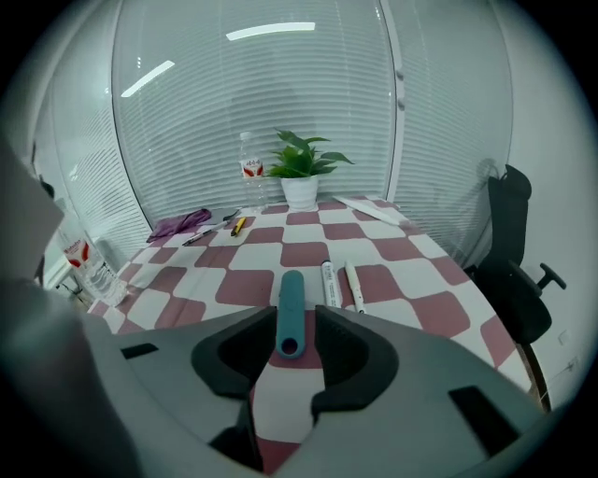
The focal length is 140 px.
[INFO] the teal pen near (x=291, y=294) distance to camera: 160 millimeters
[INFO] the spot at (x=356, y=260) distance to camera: 222 millimeters
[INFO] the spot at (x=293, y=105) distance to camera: 337 millimeters
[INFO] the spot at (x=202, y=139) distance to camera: 374 millimeters
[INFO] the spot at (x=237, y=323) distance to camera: 72 millimeters
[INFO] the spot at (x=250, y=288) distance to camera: 194 millimeters
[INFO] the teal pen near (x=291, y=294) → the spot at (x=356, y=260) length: 126 millimeters
